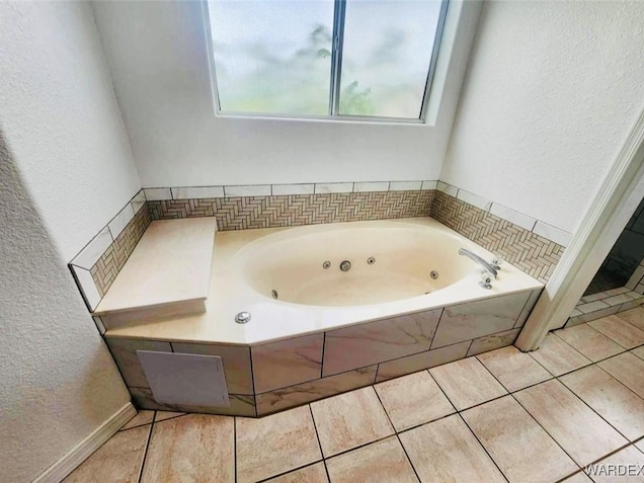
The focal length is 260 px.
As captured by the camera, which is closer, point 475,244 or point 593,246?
point 593,246

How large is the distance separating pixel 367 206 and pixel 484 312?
100 centimetres

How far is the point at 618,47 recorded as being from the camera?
99 centimetres

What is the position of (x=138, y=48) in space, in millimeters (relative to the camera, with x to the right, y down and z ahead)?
(-847, -892, 1184)

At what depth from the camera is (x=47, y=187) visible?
75 cm

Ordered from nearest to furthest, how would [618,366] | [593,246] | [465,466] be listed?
[465,466] < [593,246] < [618,366]

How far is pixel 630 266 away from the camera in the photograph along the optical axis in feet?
6.54

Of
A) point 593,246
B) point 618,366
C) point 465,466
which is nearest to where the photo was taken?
point 465,466

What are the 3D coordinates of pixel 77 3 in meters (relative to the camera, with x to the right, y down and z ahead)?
(-0.94, -0.91, 0.98)

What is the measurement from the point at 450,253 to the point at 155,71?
6.64 feet

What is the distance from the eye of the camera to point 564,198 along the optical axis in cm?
123

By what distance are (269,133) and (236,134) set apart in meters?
0.19

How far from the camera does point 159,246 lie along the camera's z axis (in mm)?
1322

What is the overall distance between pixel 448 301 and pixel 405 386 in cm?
49

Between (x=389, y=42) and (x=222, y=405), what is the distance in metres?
2.11

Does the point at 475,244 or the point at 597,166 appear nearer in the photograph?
the point at 597,166

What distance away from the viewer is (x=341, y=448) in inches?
40.9

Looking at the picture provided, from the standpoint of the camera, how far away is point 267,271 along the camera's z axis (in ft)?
5.38

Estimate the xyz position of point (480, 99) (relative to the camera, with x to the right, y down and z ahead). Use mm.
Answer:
(972, -868, 1563)

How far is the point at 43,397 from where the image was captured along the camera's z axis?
797 millimetres

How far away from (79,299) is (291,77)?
4.73ft

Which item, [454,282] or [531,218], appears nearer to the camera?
[531,218]

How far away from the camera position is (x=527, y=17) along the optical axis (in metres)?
1.27
